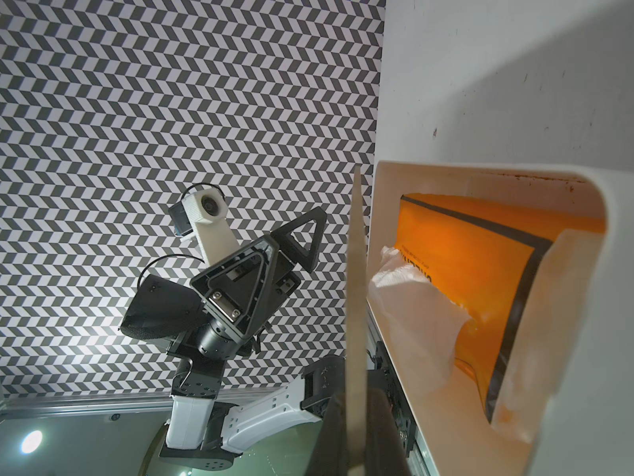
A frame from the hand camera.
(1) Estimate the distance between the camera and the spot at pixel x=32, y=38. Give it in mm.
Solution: About 550 millimeters
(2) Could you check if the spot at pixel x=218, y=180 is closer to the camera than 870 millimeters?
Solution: Yes
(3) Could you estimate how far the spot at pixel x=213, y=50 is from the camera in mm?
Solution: About 574 millimeters
